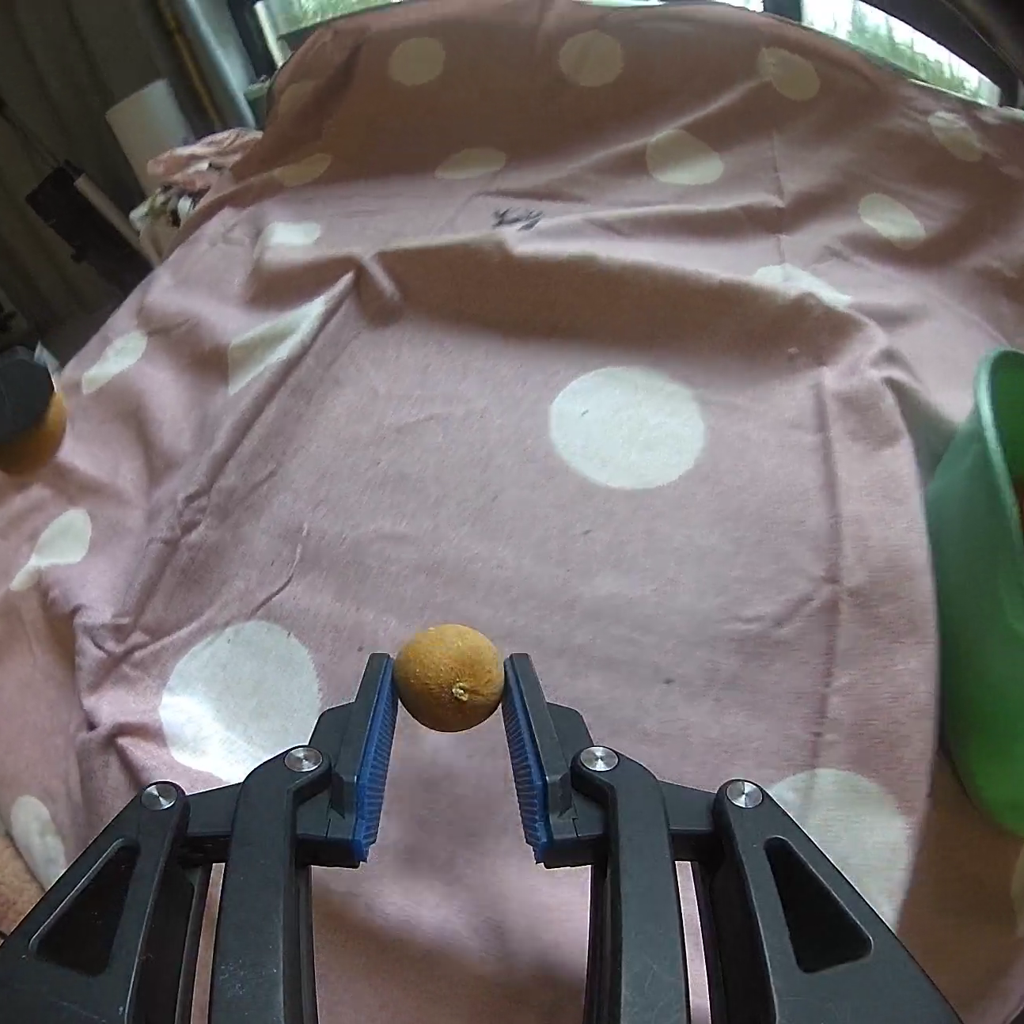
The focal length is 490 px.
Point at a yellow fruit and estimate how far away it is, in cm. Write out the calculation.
Location: (446, 673)
Edge pixels: (436, 626), (462, 729)
Apparent size = √((462 − 436)² + (729 − 626)²) = 106 px
Physical size ≈ 2.6 cm
Depth = focal length × physical size ÷ apparent size = 490 × 2.6 ÷ 106 = 12.0 cm
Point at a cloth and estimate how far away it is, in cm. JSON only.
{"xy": [578, 334], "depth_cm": 22.1}
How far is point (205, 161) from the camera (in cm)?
45.9
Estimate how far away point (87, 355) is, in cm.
33.2
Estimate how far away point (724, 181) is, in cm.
26.1
